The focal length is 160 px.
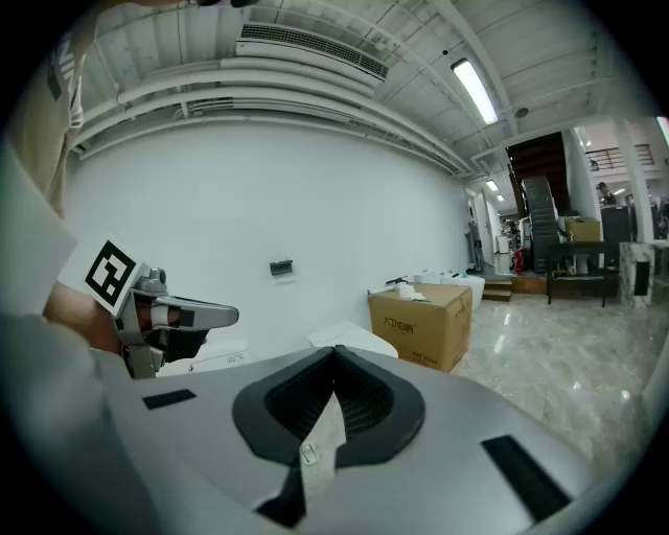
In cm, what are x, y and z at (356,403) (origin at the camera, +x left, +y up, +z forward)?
(-1.2, -7.4, 7.2)

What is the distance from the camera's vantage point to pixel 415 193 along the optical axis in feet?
6.91

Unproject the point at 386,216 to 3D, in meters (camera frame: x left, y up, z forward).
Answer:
(-0.599, 0.632, 1.786)

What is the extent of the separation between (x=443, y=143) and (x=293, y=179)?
92.20 inches

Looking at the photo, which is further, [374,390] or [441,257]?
[441,257]

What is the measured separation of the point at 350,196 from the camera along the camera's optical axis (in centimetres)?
156.5

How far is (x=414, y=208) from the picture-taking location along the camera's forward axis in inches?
81.38

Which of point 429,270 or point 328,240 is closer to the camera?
point 328,240

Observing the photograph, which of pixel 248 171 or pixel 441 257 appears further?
pixel 441 257

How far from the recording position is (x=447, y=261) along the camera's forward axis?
2.50 metres

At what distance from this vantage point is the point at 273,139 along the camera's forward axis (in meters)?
1.19

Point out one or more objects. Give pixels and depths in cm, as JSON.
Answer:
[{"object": "cardboard box", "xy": [418, 319], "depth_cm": 108.8}]

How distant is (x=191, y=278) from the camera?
0.92 meters

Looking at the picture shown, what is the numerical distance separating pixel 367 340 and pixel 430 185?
2.78 metres

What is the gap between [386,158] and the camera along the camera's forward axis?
1.86m

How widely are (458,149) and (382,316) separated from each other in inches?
137.57

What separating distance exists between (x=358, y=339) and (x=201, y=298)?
1181 mm

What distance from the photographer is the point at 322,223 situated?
55.60 inches
